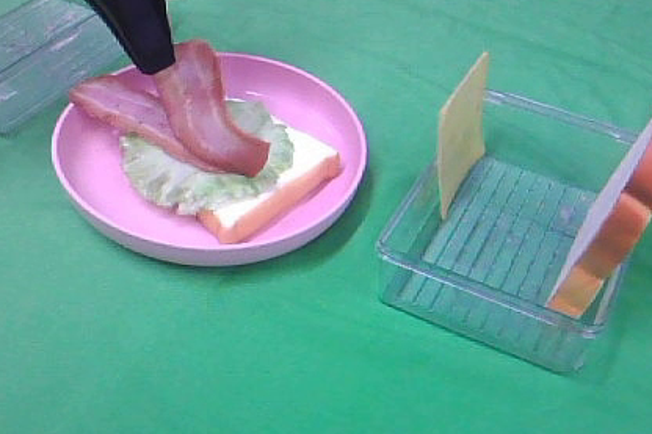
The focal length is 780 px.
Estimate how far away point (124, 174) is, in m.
0.524
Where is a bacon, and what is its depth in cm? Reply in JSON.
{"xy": [191, 94], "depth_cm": 50.7}
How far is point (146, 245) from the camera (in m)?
0.463
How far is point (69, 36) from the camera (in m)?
0.627
